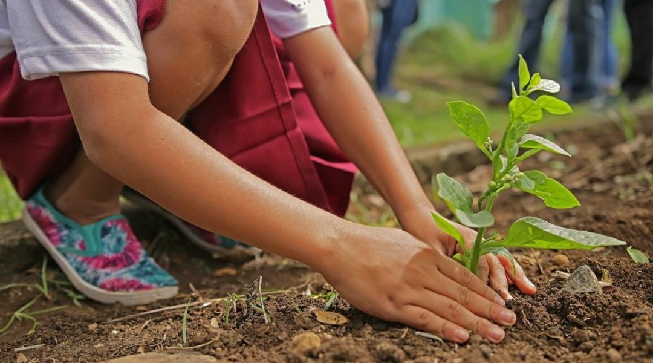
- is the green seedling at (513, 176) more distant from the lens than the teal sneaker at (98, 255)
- no
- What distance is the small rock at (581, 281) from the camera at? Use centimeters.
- 94 cm
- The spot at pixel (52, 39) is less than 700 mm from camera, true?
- no
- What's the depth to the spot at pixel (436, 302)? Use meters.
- 0.87 m
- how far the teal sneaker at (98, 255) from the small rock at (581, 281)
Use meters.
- 0.52 m
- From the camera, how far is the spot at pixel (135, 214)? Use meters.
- 1.32 m
